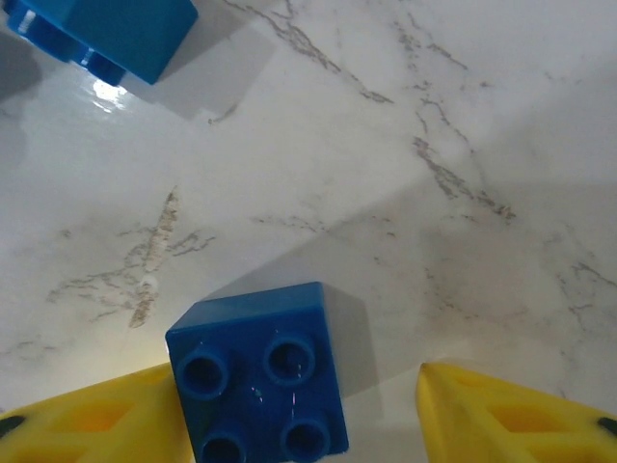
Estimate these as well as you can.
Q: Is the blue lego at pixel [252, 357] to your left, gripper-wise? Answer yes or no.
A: Yes
